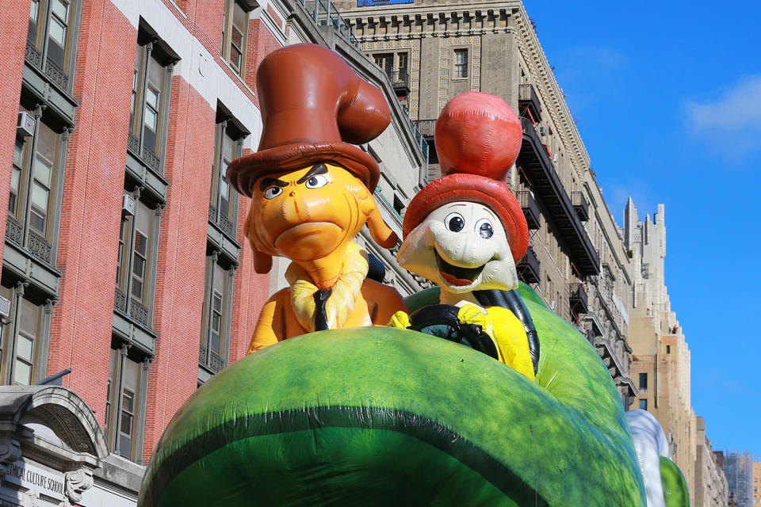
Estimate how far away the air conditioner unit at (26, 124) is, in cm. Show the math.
Opposite edges: (25, 110), (25, 137)
Physical size ≈ 41.2 cm
Size in the image = 137 − 110 = 27 px
Focal length ≈ 1180 px
Depth = focal length × physical size / size in the image = 1180 × 41.2 / 27 = 1800.6 cm
